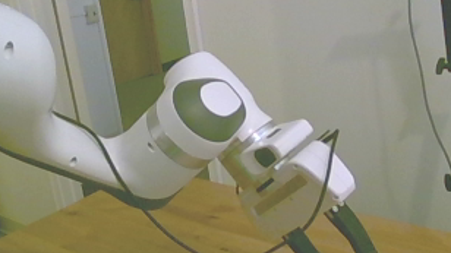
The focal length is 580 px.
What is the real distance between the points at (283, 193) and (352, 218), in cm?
8.9
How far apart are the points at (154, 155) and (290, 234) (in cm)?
22.9
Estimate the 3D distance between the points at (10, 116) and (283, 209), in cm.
36.2
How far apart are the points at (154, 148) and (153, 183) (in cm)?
4.7
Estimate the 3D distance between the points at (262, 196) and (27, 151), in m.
0.312
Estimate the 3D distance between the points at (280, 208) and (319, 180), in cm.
10.7
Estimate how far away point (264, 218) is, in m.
0.772
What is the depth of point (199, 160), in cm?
64.6
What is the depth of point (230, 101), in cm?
66.3
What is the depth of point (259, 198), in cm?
75.5
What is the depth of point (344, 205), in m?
0.678
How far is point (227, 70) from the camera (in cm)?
73.8
